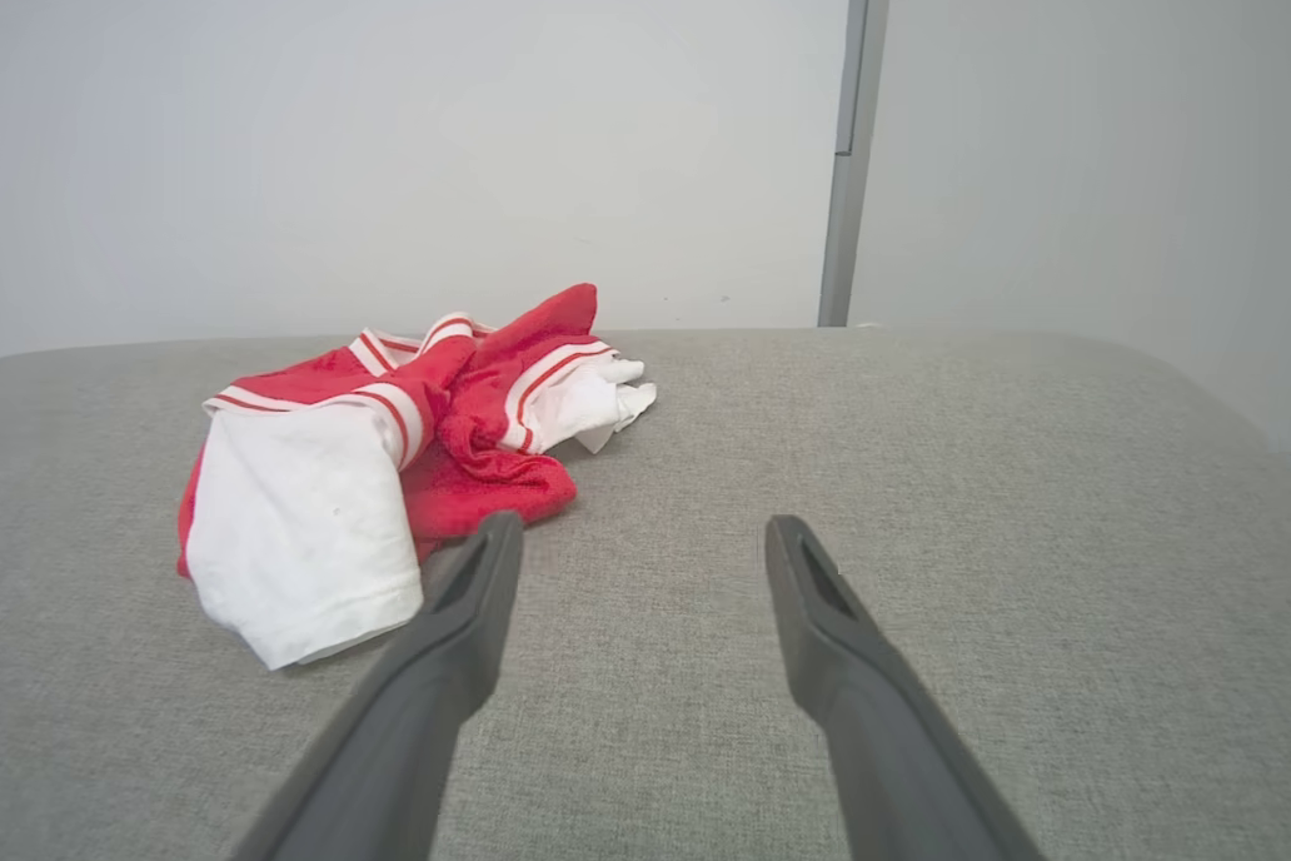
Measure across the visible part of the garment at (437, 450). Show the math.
Physical span ≈ 23.7 cm
Endpoints: (179, 561), (641, 364)
Apparent span = sqrt((641 - 179)^2 + (561 - 364)^2) = 502 px
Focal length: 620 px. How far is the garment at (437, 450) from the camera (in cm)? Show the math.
Depth = focal length * physical span / apparent span = 620 * 23.7 / 502 = 29.3 cm
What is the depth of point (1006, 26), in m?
0.557
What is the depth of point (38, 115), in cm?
61.0
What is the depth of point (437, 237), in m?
0.652
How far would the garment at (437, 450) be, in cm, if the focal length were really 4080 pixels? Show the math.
Depth = focal length * physical span / apparent span = 4080 * 23.7 / 502 = 192.6 cm
